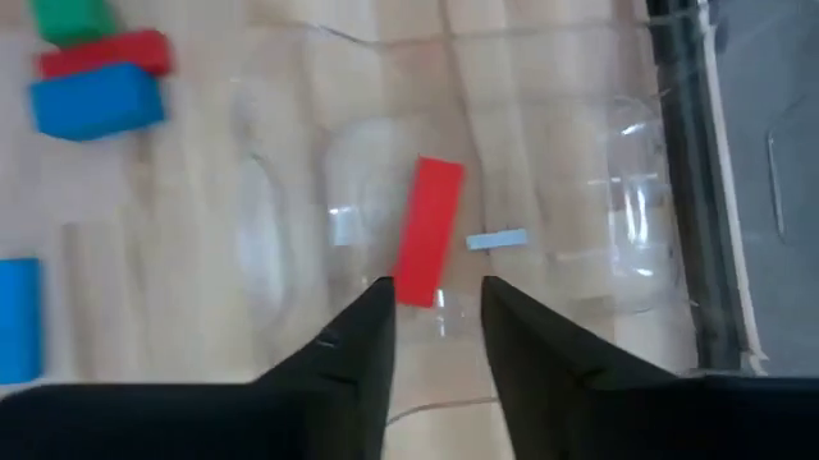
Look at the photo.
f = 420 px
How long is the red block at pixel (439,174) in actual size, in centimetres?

Probably 8.9 cm.

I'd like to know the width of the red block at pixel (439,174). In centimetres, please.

Around 2.9 cm across.

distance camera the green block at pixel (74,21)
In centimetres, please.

Its depth is about 23.7 cm.

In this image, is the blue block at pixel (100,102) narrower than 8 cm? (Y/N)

Y

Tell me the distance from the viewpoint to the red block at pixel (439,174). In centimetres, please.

Close to 25.3 cm.

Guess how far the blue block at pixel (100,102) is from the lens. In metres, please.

0.237 m from the camera.

